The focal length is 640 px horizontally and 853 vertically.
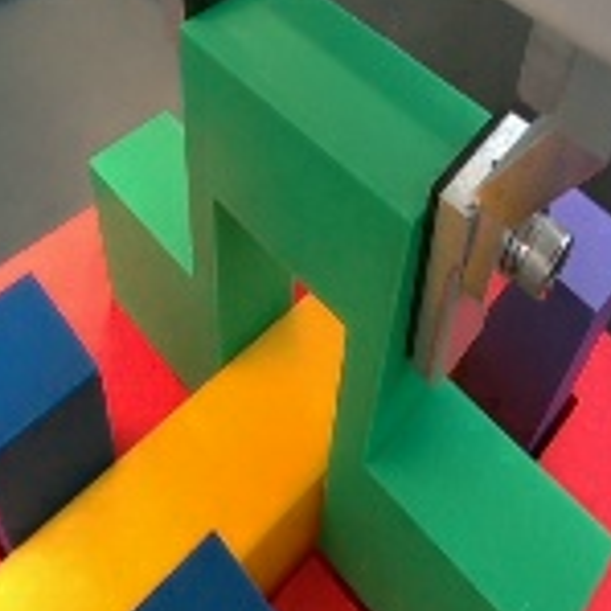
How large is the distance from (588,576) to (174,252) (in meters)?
0.115

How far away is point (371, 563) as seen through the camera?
6.15 inches

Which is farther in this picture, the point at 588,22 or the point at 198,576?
the point at 198,576

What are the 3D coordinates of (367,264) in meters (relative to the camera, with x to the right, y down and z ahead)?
(0.011, -0.005, 0.115)

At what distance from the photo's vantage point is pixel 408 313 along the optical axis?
120mm

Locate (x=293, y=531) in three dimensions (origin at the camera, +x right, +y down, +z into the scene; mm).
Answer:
(-3, 44, 163)

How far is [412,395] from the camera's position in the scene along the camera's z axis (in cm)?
14.4

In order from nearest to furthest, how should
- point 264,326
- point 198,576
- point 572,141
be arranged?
point 572,141
point 198,576
point 264,326

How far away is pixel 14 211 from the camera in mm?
315

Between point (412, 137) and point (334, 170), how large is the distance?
1.5 centimetres

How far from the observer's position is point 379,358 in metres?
0.122

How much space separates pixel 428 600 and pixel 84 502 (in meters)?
0.084

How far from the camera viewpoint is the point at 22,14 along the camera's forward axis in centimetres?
40.3

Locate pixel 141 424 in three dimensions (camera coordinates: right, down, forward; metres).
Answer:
(-0.052, 0.028, 0.199)

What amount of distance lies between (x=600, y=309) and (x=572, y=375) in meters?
0.028

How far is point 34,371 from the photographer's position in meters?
0.139

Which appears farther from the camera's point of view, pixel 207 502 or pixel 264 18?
pixel 207 502

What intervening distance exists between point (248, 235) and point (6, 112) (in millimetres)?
253

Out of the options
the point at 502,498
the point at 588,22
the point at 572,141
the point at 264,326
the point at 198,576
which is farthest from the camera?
the point at 264,326

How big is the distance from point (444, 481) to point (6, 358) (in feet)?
0.326

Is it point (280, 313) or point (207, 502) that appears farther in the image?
point (280, 313)

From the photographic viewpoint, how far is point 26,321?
0.478 ft

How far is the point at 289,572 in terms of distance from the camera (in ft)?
0.579
